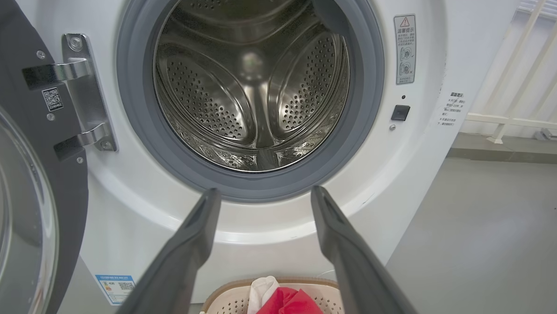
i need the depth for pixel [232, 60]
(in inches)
It's about 25.4 in away.
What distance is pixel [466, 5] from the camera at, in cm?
Somewhere near 26.6 cm.
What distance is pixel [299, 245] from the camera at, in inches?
It's about 17.0 in away.
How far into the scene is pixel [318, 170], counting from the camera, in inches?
Close to 14.9 in.
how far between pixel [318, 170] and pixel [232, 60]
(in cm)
About 44.0 cm, straight-line.
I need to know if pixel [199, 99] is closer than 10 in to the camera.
No
